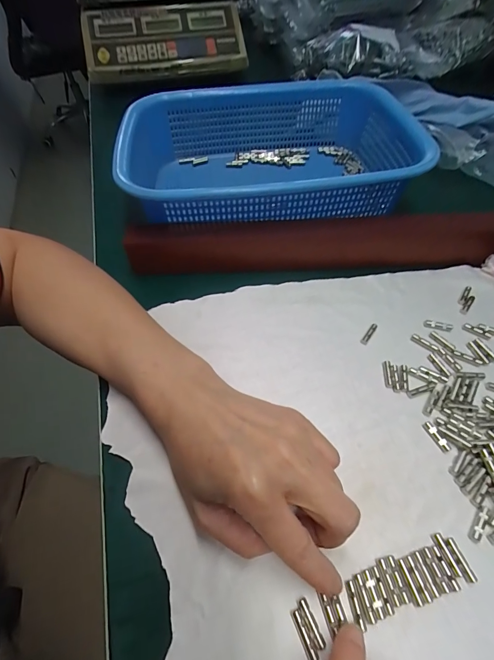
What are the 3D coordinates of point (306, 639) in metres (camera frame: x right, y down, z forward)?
(0.029, 0.149, 0.155)

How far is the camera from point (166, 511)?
190mm

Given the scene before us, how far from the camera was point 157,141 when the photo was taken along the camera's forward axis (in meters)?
0.378

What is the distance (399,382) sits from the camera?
0.757 ft

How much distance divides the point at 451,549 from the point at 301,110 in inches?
17.36

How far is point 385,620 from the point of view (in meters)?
0.159

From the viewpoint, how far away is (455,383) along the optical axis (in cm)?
22.8

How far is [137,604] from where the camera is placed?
165 mm

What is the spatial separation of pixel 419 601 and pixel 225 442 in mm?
127

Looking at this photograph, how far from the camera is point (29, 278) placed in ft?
0.777

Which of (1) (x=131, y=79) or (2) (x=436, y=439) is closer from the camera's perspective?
(2) (x=436, y=439)

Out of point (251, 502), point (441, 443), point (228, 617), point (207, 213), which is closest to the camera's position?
point (251, 502)

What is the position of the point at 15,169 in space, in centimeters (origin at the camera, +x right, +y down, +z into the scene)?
(-133.6, -92.5, 184.4)

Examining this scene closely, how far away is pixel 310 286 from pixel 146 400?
175 millimetres

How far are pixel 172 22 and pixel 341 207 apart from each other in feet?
1.501

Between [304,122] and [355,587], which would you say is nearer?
[355,587]

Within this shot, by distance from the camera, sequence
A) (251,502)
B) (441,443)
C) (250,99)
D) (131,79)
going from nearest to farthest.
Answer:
(251,502)
(441,443)
(250,99)
(131,79)

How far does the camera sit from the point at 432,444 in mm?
207

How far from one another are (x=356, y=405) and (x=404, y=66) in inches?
19.66

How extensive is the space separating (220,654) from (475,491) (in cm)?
16.3

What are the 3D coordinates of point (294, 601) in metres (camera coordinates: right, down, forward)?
(0.024, 0.139, 0.163)

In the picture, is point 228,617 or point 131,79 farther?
point 131,79

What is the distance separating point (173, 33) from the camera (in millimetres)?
492
